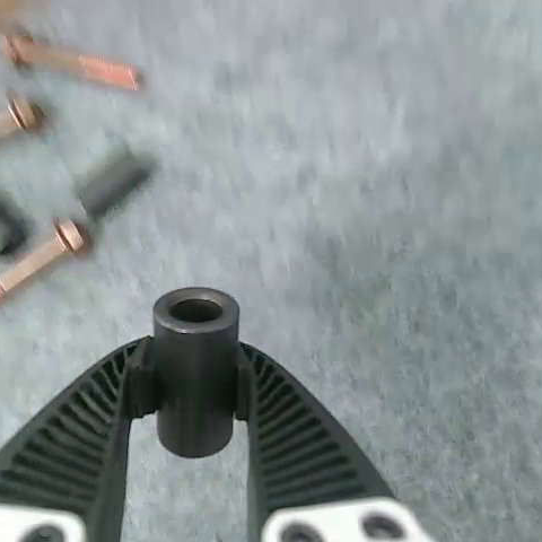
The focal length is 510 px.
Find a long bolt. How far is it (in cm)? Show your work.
Pixel: (24, 51)
Endpoints: (2, 42), (139, 88)
Apparent size = sqrt((139 - 2)^2 + (88 - 42)^2) = 145 px
Physical size: about 7.3 cm
Distance from the camera = focal length * physical size / apparent size = 510 * 7.3 / 145 = 25.7 cm
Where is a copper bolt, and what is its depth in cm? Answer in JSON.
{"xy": [69, 239], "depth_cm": 23.3}
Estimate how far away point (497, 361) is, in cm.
20.9
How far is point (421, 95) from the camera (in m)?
0.239
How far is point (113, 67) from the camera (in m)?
0.257
